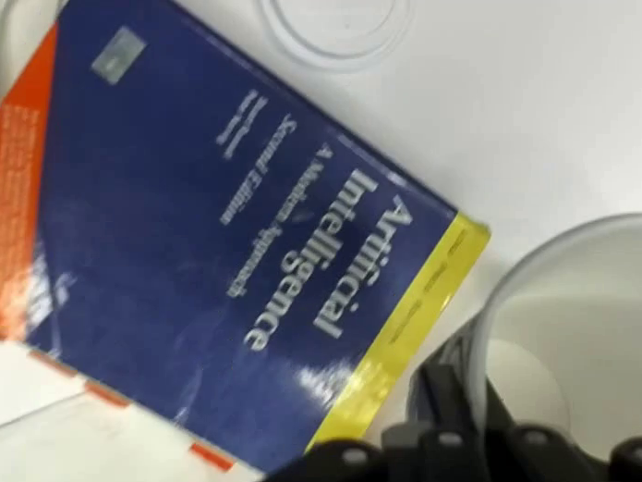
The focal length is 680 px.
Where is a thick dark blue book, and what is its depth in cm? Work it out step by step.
Position in the image: (175, 234)
Opposite edges: (100, 392), (297, 93)
Span in pixels = sqrt((297 - 100)^2 + (392 - 93)^2) = 358 px
Actual span: about 17.7 cm
Depth = focal length * actual span / span in pixels = 680 * 17.7 / 358 = 33.6 cm
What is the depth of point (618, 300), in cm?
19.2
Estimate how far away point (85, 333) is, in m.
0.329
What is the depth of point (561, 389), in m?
0.238
